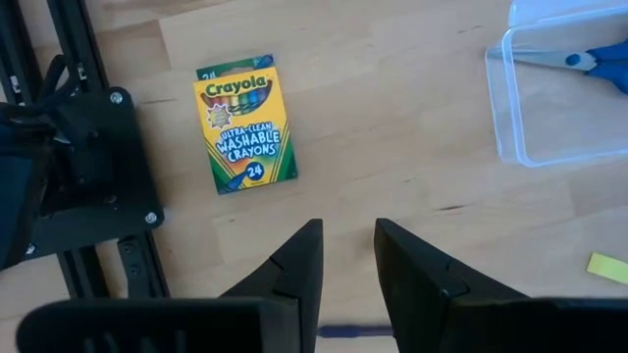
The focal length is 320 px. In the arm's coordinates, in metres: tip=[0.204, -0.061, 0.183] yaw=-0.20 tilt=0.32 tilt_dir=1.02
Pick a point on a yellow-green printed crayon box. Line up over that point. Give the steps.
Yellow-green printed crayon box: pixel (243, 122)
Where the gripper would land: (304, 189)
Offset right in the picture ≈ -0.055 m
Offset up in the picture ≈ 0.061 m
Picture right, in the arm's axes = (cos(yaw), sin(yaw)) = (cos(-0.20), sin(-0.20)) = (0.980, -0.199)
Picture up, in the arm's axes = (-sin(yaw), cos(yaw)) = (0.199, 0.980)
Move = offset right × picture right + offset up × picture up = -0.055 × (0.980, -0.199) + 0.061 × (0.199, 0.980) = (-0.042, 0.071) m
New position = tip + move = (0.204, -0.061) + (-0.042, 0.071) = (0.162, 0.010) m
Distance to move = √((-0.042)² + 0.071²) = 0.082 m
Lined up to begin with (within 0.02 m)? 0.082 ≥ 0.02, so no
